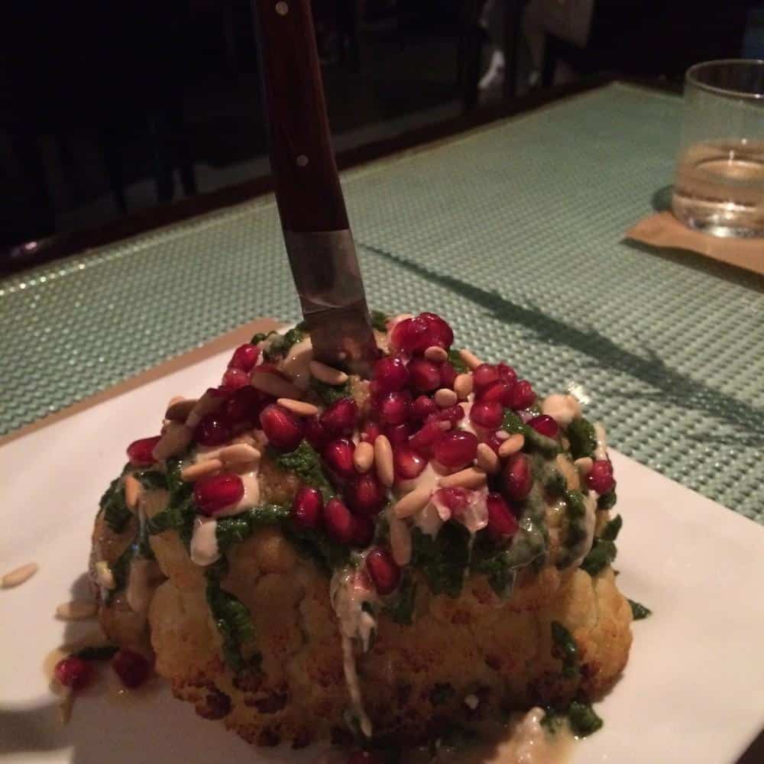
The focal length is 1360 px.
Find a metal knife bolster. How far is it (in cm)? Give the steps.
Position in the image: (333, 297)
Opposite edges: (312, 231), (359, 373)
Span in the image = sqrt((359 - 312)^2 + (373 - 231)^2) = 150 px
True span: about 3.4 cm
Distance from the camera = focal length * true span / span in the image = 1360 * 3.4 / 150 = 30.8 cm
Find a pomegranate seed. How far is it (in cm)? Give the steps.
Position in the image: (217, 492)
Opposite edges: (194, 500), (243, 483)
Span in the image = sqrt((243 - 194)^2 + (500 - 483)^2) = 52 px
True span: about 1.1 cm
Distance from the camera = focal length * true span / span in the image = 1360 * 1.1 / 52 = 28.8 cm
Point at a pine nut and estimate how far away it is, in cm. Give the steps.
Position in the image: (384, 461)
Opposite edges: (380, 435), (388, 487)
Span in the image = sqrt((388 - 380)^2 + (487 - 435)^2) = 53 px
True span: about 1.2 cm
Distance from the camera = focal length * true span / span in the image = 1360 * 1.2 / 53 = 30.8 cm
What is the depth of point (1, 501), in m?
0.37
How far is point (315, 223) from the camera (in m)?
0.30
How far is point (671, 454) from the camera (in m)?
0.40
